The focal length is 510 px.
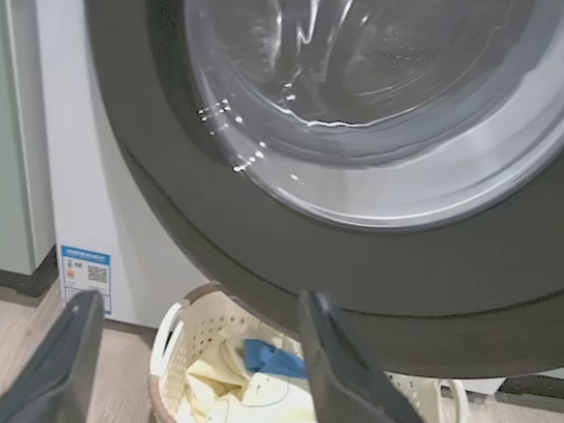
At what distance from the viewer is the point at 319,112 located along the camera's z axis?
20.53 inches

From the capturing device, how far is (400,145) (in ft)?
1.735

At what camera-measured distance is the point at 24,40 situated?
0.489 m

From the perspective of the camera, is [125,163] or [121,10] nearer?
[121,10]

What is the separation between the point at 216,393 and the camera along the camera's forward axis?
58.6 centimetres

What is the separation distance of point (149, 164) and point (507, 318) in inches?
13.17

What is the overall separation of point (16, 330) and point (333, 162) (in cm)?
51.1

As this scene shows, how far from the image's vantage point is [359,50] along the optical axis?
486 mm

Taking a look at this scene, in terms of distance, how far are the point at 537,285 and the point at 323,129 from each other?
10.44 inches

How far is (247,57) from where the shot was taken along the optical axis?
49.5 centimetres

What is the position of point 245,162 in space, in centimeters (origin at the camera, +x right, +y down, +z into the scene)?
(-3.8, -4.8, 50.5)

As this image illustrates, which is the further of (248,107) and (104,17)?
(248,107)

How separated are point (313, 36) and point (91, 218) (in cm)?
32.4

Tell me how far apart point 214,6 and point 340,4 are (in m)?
0.113

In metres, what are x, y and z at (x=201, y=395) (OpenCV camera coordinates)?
(-0.095, 0.220, 0.586)

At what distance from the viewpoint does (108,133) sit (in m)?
0.520

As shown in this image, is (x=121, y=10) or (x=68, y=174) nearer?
(x=121, y=10)

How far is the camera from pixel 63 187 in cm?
56.4

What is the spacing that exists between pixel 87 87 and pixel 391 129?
12.11 inches

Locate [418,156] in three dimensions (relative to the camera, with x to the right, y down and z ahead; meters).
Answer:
(0.133, -0.054, 0.530)

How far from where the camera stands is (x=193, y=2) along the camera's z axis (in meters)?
0.459
